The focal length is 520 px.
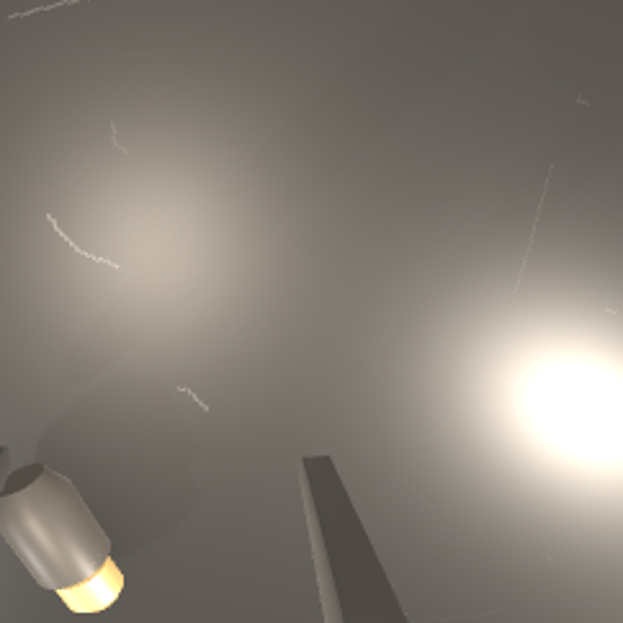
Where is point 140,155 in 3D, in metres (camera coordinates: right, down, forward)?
(-0.039, -0.035, 0.110)

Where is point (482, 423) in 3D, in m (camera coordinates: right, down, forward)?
(0.052, 0.034, 0.151)

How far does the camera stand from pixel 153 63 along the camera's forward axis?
10.7 cm

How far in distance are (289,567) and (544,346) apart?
100mm

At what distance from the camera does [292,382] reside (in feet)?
0.431

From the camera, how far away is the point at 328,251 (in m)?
0.127

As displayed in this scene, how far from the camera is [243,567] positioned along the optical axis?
140mm

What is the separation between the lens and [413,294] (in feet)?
0.445

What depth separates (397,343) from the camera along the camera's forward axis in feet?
0.450

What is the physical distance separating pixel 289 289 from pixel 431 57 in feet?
0.236

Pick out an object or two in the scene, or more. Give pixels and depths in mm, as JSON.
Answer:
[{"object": "plug", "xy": [57, 539], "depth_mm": 102}]

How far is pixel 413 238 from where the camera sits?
0.133 m

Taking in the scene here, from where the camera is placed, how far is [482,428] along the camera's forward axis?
0.496 ft
